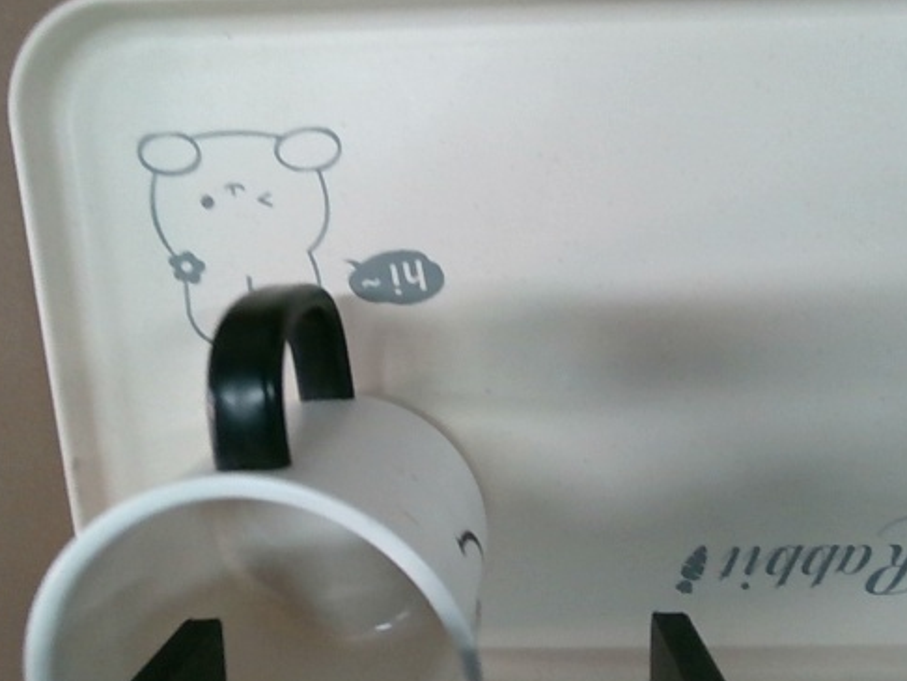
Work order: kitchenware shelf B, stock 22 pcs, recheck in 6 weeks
**Question:** how far ahead along the gripper direction is the cream rabbit tray @ 726,183
Give it in metres. Just the number.
**Answer:** 0.052

**Question:** Could you tell me how far to the left or right the cream rabbit tray @ 726,183 is from the fingers? Give it in metres.
**Answer:** right: 0.079

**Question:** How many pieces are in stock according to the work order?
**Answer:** 22 pcs

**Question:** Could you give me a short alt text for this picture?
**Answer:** A white mug with a black handle on a cream tray decorated with a cartoon animal and upside-down lettering.

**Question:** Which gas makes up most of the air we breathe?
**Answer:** Nitrogen

**Question:** Give the distance from the end effector fingertips to the cup @ 286,631. Give it in metres. Just the number.
**Answer:** 0.085

**Question:** Tell me whether the hand should shift up or down, as the wrist camera sees it, to point at the cream rabbit tray @ 726,183.
**Answer:** up

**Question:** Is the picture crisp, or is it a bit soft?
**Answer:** It's a bit soft and grainy, though the printed drawings are still easy to make out.

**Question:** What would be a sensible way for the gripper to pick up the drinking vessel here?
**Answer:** Close the jaws gently on the handle or across the rim, and keep it level while lifting.

